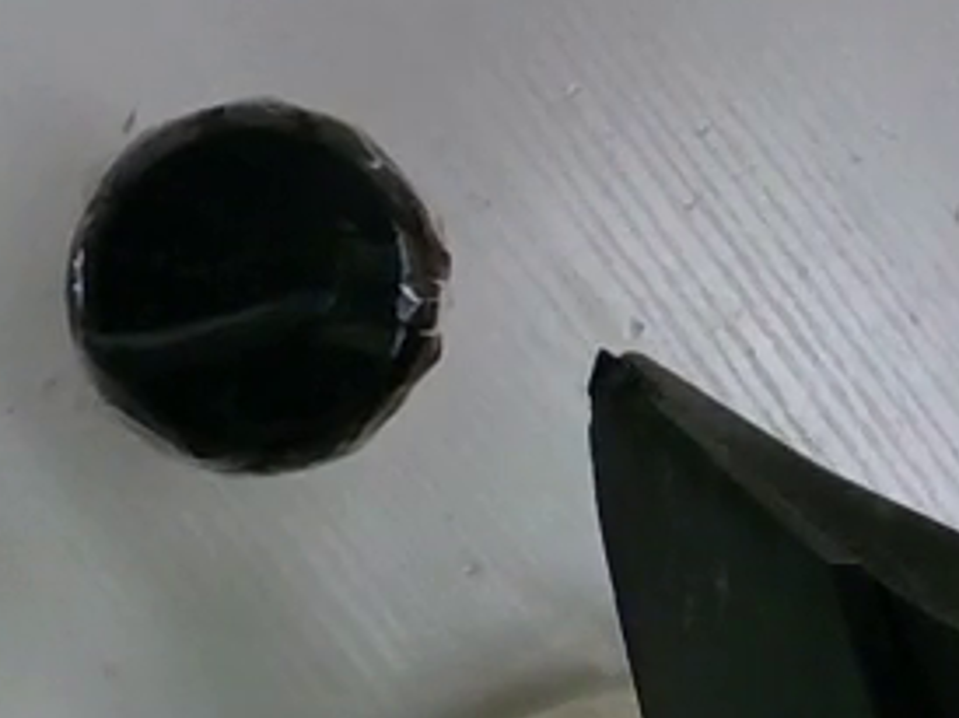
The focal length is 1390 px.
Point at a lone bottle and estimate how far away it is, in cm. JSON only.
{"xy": [264, 285], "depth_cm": 14.9}
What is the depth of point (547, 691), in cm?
24.7
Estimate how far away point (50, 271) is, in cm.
25.5
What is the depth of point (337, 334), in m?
0.15
